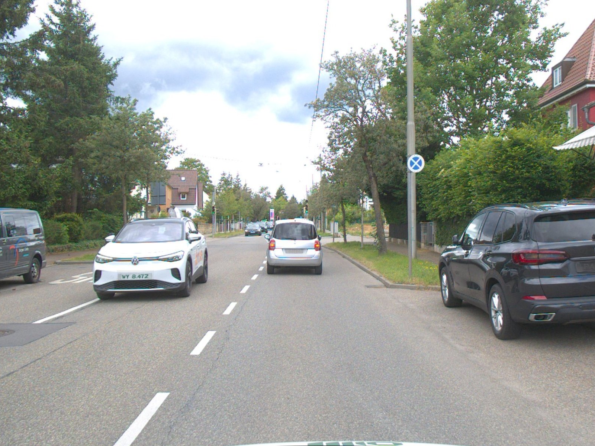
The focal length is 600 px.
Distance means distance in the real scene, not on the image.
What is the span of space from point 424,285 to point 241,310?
484 cm

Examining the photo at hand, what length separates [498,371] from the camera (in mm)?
6358

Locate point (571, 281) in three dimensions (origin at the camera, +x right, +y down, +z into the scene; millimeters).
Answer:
(3282, 668, 7068)

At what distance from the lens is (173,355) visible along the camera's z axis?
726cm

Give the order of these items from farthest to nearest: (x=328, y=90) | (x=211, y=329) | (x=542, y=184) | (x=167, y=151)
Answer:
(x=167, y=151) > (x=328, y=90) > (x=542, y=184) > (x=211, y=329)

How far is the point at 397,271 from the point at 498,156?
455cm

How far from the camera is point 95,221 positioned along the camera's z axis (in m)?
36.9

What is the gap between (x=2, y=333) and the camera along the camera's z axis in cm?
927

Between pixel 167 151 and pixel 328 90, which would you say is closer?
pixel 328 90

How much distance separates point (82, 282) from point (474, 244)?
1176 cm

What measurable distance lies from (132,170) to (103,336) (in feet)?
73.1

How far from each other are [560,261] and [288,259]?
34.1 ft

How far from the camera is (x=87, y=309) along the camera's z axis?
38.3ft

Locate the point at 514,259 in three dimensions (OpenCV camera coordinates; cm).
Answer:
(264, 43, 719)

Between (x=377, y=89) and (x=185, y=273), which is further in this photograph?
(x=377, y=89)

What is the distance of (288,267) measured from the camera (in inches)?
669

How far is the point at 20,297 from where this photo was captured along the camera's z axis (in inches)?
559

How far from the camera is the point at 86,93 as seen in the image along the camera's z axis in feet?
122

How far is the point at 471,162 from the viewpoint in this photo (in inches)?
786

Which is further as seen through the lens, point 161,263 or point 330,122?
point 330,122

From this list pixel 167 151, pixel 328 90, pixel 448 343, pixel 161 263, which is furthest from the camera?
pixel 167 151

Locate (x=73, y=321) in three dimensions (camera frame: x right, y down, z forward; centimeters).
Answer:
(-371, 155, 1012)

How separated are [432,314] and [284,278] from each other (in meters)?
7.19
